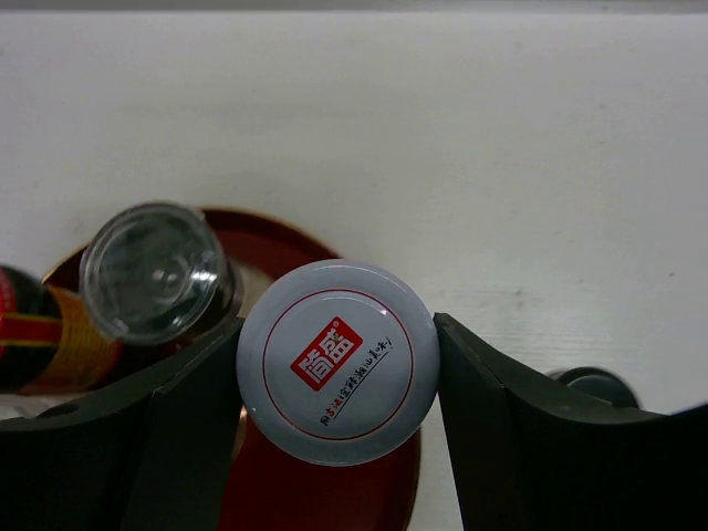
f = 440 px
What distance separates the spot at pixel (538,227) from the spot at pixel (200,417) in cm?
Answer:
28cm
For this image, determine the depth of the spot at pixel (200,417). Use cm.
Answer:
10cm
What's the depth of the spot at pixel (576,299) in this frame in cm?
Answer:
30cm
